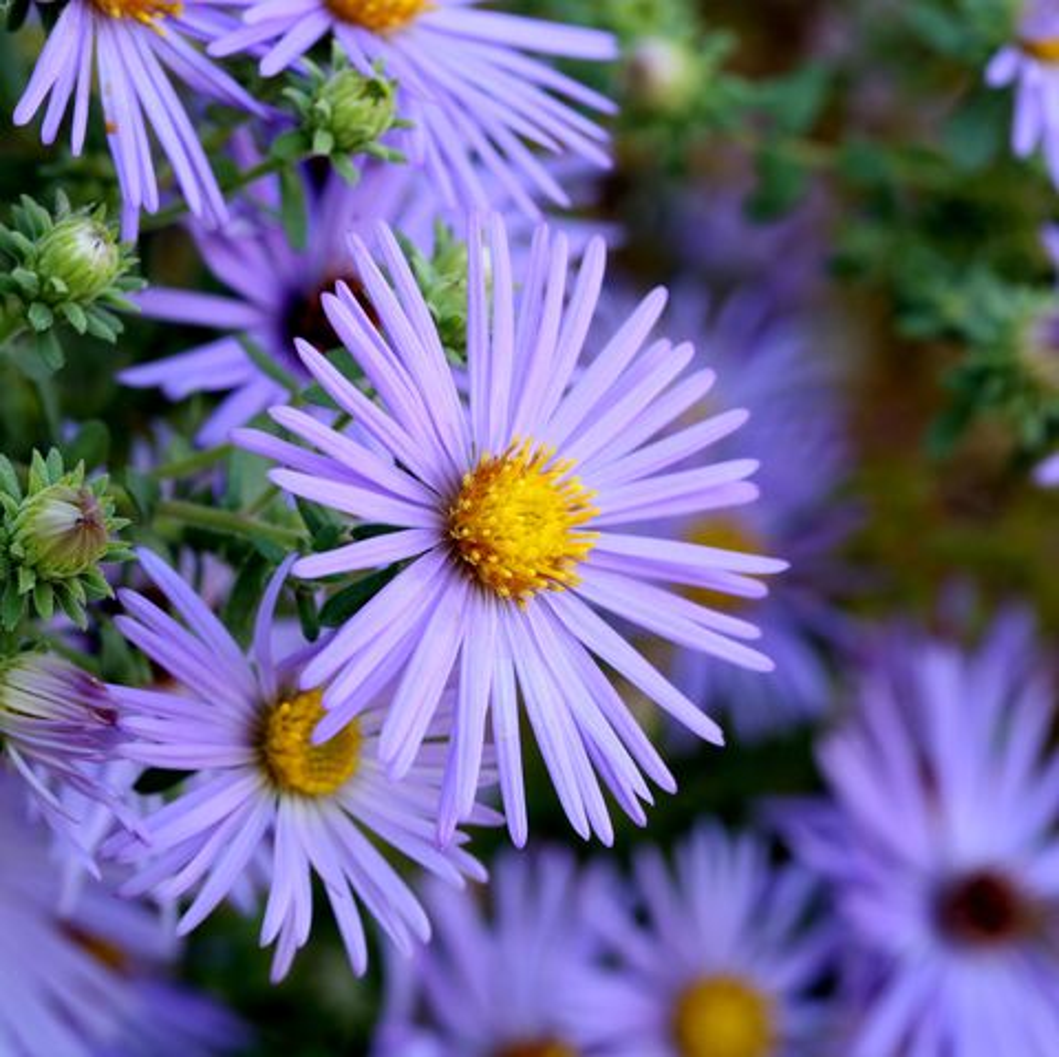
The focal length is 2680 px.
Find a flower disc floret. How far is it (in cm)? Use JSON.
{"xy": [521, 521], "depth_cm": 17.1}
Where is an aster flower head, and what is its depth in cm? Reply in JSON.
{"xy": [517, 524], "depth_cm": 17.0}
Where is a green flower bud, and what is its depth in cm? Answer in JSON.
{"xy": [62, 530], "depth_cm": 15.9}
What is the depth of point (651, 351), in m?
0.174
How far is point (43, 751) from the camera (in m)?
0.167
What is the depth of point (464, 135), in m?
0.188
